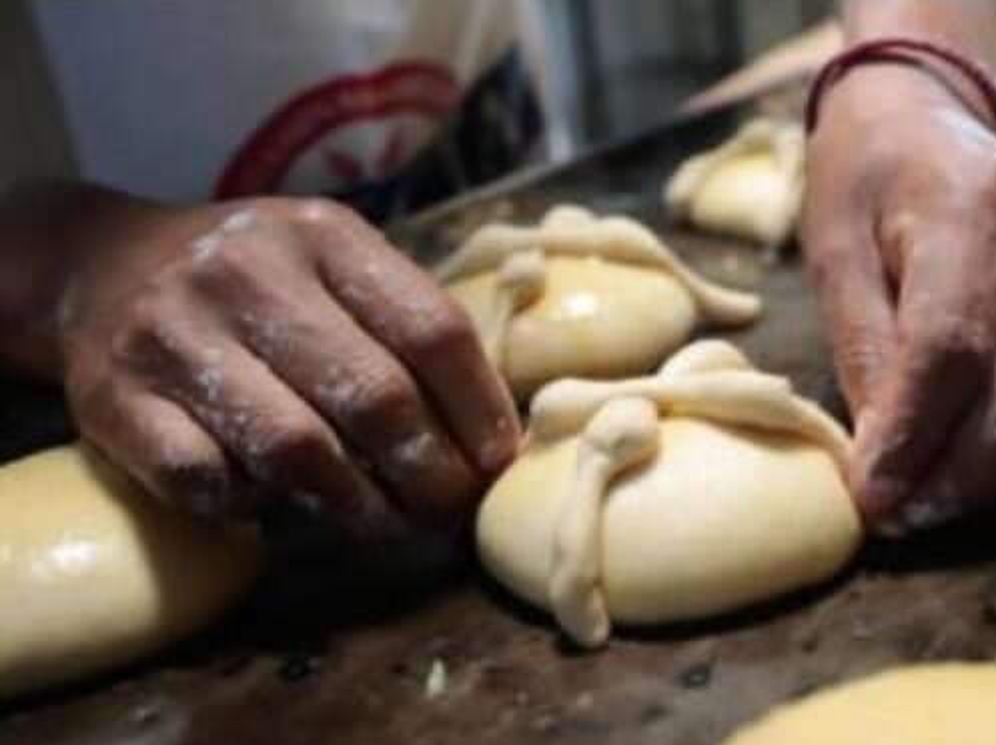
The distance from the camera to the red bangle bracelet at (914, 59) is 812 millimetres.
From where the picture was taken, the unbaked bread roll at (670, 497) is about 733 millimetres away.
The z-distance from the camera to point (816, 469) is 743 millimetres.
